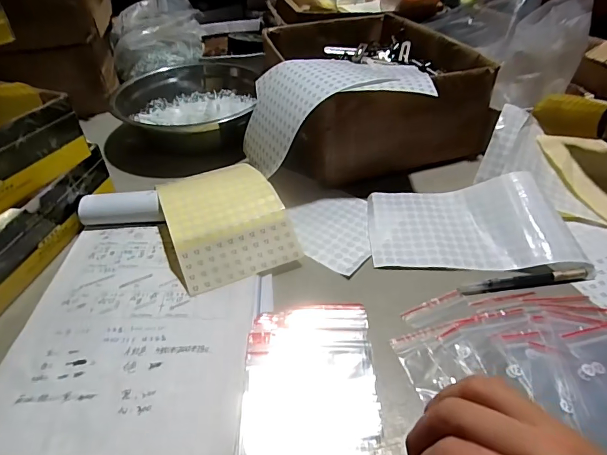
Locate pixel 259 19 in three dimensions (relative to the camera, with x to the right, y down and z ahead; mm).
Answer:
(-101, -470, 914)

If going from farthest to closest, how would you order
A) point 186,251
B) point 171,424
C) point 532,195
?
1. point 532,195
2. point 186,251
3. point 171,424

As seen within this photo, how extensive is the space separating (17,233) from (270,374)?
0.926 feet

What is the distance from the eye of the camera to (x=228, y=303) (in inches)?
15.26

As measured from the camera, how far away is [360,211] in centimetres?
50.1

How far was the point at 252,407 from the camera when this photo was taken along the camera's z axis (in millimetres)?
311

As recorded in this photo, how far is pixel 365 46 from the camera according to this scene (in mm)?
725

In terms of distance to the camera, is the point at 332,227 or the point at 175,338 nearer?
the point at 175,338

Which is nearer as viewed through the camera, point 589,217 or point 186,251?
point 186,251

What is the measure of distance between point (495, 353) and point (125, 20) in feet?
2.69

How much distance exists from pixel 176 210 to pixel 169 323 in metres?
0.13

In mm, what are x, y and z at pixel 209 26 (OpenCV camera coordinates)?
(-208, -445, 894)

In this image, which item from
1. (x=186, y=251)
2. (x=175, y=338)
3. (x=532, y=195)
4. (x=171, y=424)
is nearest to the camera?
(x=171, y=424)

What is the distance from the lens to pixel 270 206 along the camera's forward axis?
444 mm

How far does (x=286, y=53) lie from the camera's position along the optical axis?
705mm

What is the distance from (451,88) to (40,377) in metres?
0.54

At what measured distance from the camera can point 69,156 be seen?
1.445 ft

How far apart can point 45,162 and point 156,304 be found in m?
0.19

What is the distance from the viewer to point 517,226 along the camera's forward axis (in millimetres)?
452

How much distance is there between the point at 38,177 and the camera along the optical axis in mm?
412

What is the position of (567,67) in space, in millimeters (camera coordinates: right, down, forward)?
(350, -213, 551)

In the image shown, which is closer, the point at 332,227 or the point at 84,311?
the point at 84,311

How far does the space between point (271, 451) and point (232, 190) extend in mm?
275
